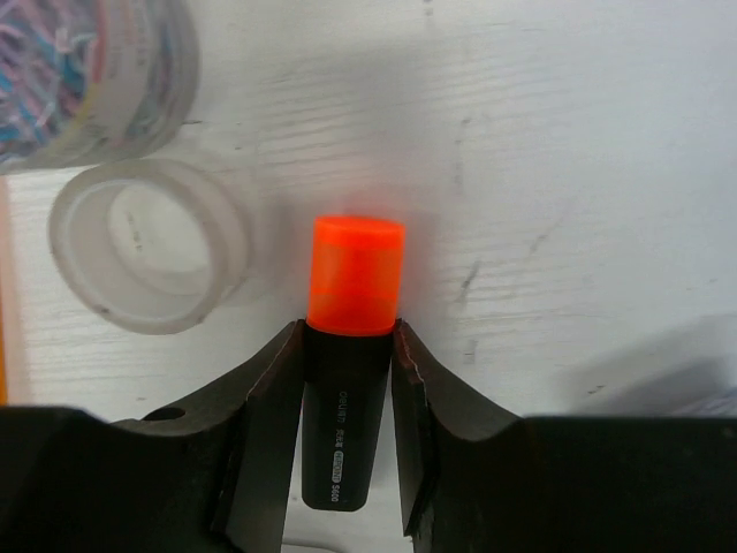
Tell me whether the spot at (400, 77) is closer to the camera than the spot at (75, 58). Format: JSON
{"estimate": false}
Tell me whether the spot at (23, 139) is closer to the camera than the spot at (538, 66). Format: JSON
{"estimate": true}
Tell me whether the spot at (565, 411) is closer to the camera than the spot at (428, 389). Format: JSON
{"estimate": false}
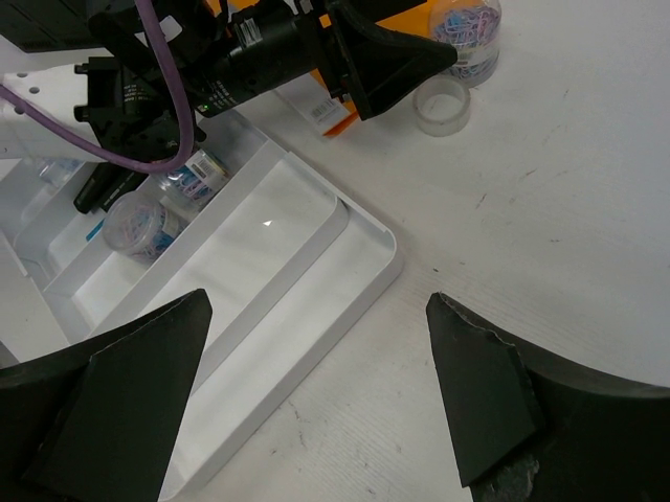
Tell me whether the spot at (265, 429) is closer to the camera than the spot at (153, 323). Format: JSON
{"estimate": false}
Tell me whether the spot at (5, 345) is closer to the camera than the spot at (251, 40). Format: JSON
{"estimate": false}
